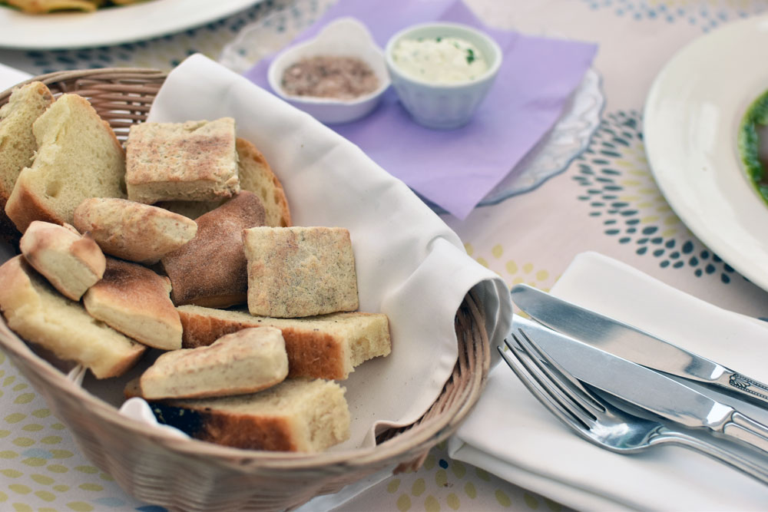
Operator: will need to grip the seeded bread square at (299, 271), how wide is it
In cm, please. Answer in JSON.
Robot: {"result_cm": 5.1}
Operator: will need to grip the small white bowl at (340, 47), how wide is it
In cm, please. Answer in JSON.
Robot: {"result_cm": 7.5}
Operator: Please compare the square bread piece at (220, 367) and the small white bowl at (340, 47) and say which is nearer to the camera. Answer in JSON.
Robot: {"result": "square bread piece"}
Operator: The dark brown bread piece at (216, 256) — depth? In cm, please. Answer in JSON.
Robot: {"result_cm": 43.4}
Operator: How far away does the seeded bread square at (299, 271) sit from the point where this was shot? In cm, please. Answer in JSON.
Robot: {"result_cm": 42.8}
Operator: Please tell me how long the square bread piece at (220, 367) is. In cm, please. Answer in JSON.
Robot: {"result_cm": 5.9}
